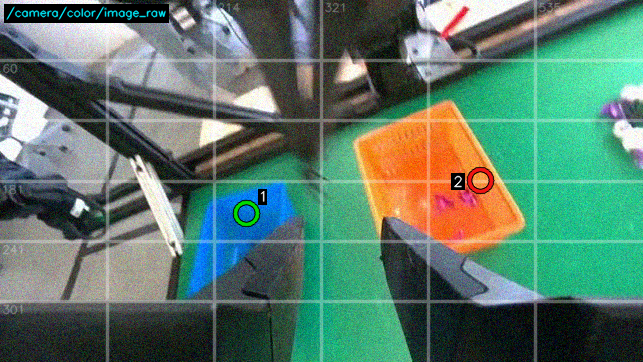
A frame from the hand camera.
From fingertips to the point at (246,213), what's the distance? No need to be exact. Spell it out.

three hundred twenty-five millimetres

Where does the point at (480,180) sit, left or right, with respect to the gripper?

right

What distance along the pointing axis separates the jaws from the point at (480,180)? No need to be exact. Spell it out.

one hundred ninety-five millimetres

